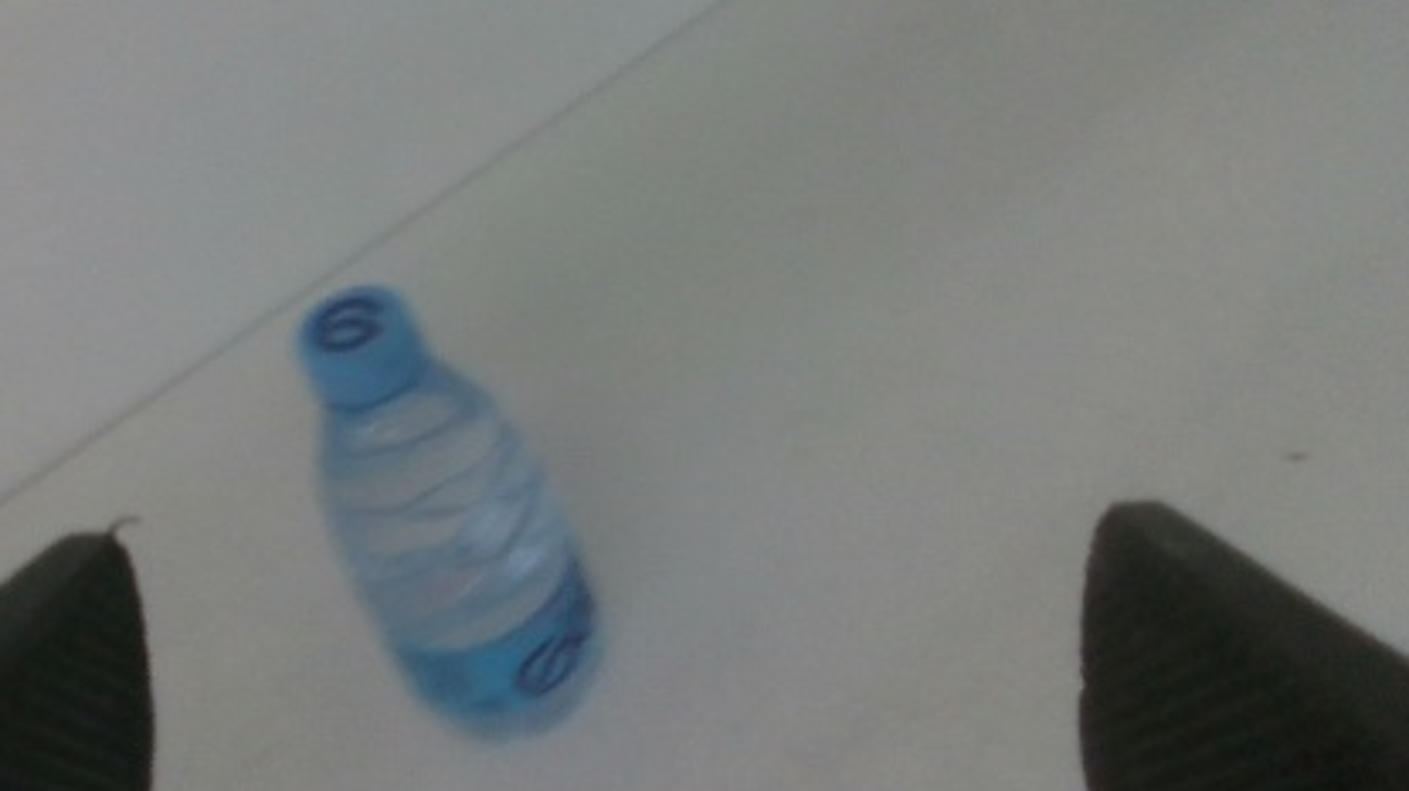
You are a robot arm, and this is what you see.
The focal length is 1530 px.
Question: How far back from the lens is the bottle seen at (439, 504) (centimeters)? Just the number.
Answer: 40.4

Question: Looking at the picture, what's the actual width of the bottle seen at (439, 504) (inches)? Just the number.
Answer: 2.3

